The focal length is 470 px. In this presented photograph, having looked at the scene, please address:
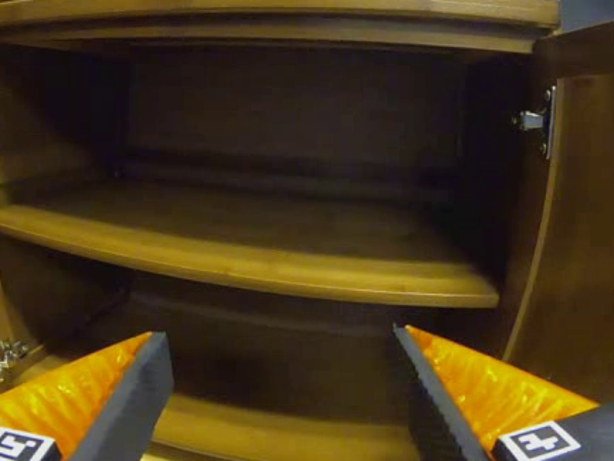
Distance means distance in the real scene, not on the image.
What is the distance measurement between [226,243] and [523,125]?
0.301 m

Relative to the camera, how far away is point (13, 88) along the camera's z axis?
41.4 centimetres

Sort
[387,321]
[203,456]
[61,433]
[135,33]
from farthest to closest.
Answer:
[387,321]
[203,456]
[135,33]
[61,433]

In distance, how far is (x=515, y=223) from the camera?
336 millimetres

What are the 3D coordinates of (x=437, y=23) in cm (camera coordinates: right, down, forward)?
(9.3, -15.6, 27.2)

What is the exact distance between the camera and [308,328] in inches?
32.07

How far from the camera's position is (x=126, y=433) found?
0.348 feet

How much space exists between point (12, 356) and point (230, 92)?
548 millimetres

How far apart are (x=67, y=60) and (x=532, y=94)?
0.548 m

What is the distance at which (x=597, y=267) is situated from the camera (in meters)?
0.221

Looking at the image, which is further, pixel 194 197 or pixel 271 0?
pixel 194 197

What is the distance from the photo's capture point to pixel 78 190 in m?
0.574

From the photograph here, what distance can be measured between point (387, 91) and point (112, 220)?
0.440m

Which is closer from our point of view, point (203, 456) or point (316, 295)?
point (316, 295)

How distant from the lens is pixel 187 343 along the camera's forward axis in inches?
28.73

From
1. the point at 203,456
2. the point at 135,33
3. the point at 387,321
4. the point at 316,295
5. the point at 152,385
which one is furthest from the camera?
the point at 387,321

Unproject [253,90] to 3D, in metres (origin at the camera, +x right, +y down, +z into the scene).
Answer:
(-0.082, -0.241, 0.656)

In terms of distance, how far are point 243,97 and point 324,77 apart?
0.130 metres

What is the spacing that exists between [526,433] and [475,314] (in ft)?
1.170

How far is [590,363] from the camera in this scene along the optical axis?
0.218 metres

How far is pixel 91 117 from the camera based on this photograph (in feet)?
1.942

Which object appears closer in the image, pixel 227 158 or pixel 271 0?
pixel 271 0

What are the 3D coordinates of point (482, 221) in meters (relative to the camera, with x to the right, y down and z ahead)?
(0.191, -0.003, 0.472)
